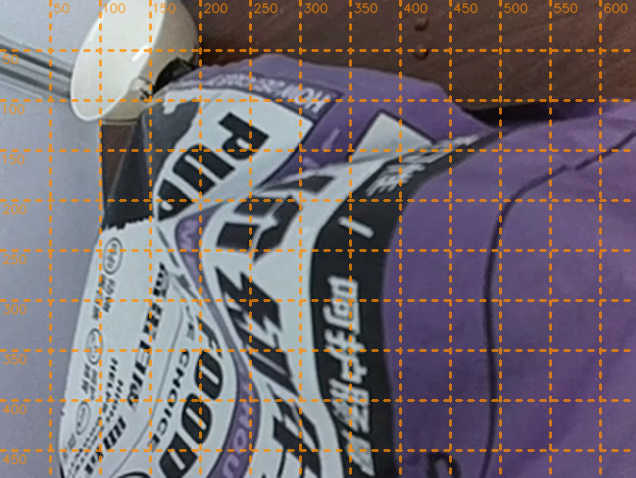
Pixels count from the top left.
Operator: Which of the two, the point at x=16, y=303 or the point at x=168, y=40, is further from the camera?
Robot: the point at x=16, y=303
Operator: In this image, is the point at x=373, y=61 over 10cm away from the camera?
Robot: yes
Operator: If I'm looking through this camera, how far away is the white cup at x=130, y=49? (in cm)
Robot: 44.3cm
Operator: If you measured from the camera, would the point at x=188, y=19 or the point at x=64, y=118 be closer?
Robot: the point at x=188, y=19
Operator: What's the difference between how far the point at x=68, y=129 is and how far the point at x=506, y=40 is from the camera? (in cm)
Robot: 28.2cm
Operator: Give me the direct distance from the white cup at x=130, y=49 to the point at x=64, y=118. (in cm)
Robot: 17.7cm
